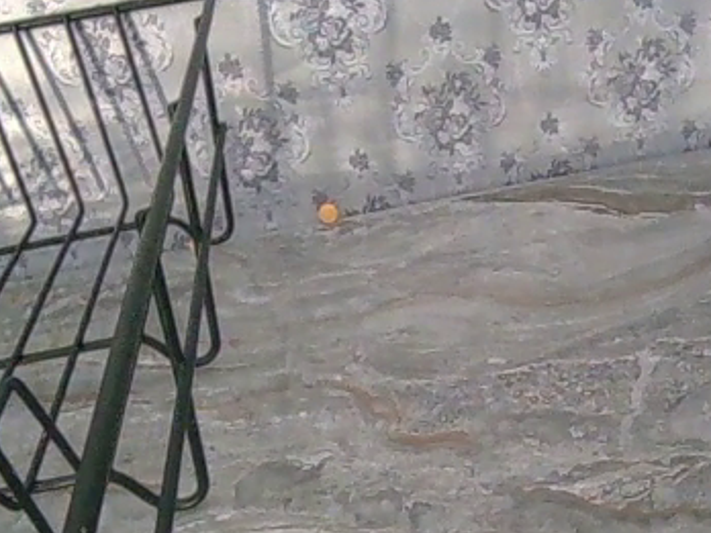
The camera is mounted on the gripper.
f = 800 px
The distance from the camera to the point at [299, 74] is 449 mm.
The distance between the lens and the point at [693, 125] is 481 mm.
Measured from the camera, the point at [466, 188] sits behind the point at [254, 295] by 90 mm.
